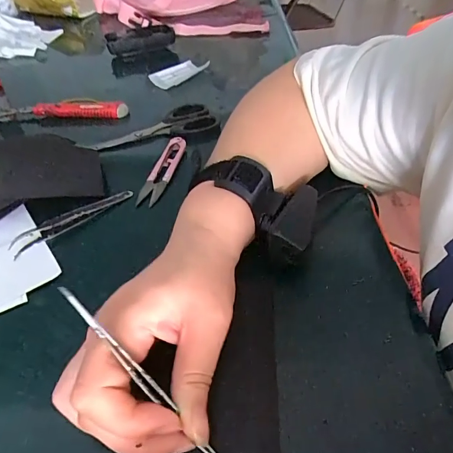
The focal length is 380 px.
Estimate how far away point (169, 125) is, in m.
0.440
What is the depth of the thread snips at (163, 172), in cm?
38.7
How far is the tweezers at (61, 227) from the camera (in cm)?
33.8
